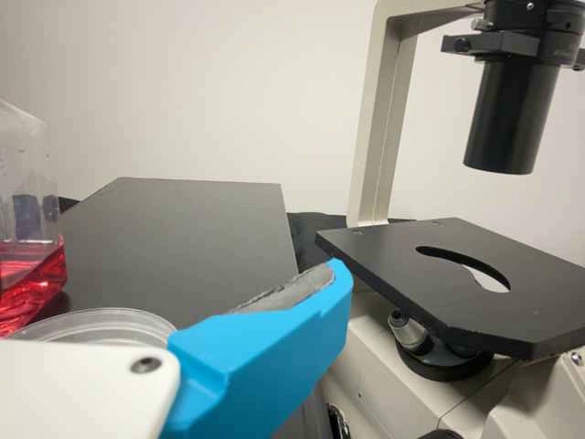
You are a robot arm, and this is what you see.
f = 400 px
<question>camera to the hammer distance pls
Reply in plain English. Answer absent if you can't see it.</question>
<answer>absent</answer>
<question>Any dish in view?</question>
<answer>Yep</answer>
